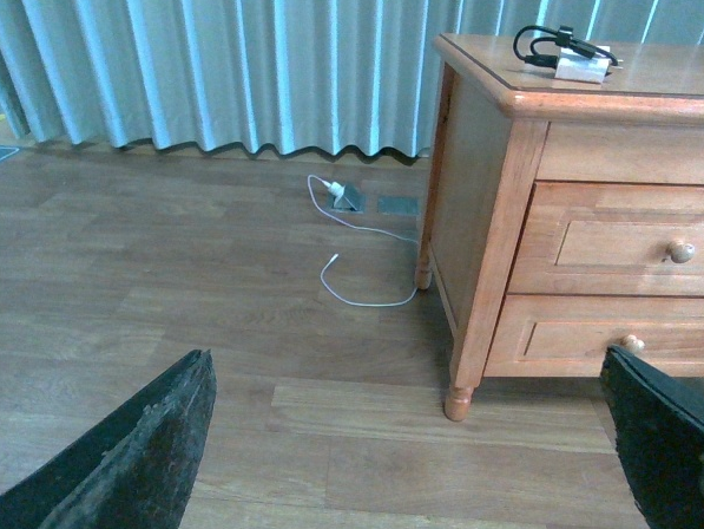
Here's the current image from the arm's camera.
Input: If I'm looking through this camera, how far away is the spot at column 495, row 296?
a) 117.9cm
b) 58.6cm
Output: b)
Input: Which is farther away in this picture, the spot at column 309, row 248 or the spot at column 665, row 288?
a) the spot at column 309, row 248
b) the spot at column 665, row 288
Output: a)
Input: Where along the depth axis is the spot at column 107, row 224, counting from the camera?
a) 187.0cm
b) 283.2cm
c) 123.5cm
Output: c)
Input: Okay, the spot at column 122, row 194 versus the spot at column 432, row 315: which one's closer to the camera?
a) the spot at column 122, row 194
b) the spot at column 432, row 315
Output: b)
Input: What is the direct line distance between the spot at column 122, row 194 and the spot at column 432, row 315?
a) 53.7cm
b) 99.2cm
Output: b)
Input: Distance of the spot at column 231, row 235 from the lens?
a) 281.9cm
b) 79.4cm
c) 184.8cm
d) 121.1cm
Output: d)
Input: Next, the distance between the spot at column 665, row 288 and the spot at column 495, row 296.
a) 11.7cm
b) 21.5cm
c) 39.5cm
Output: b)
